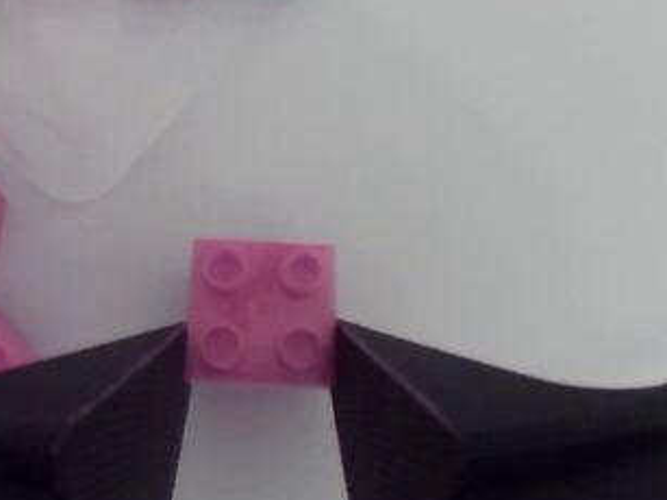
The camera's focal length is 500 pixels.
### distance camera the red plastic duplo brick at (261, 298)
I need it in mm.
Roughly 101 mm

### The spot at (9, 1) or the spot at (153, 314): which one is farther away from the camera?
The spot at (9, 1)

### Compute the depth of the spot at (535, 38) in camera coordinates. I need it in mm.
Roughly 184 mm

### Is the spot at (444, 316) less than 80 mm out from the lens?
Nope

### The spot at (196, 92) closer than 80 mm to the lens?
Nope

